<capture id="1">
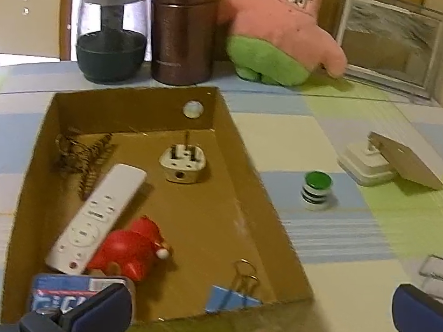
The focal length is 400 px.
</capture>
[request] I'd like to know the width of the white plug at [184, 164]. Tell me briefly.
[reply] Somewhere near 5.3 centimetres.
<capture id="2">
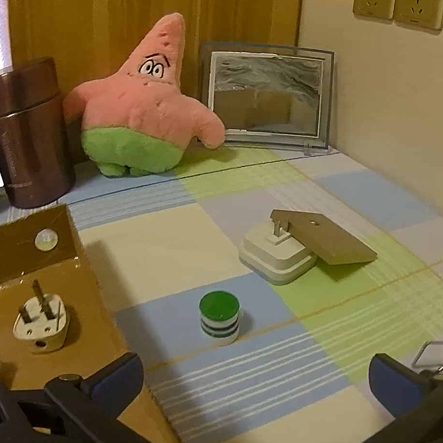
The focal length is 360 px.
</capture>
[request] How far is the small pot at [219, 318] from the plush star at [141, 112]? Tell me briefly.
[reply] Close to 30.4 centimetres.
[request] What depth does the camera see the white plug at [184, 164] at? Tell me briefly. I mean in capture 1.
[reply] Somewhere near 43.7 centimetres.
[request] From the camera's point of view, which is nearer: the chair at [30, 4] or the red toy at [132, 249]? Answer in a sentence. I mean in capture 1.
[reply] That's the red toy.
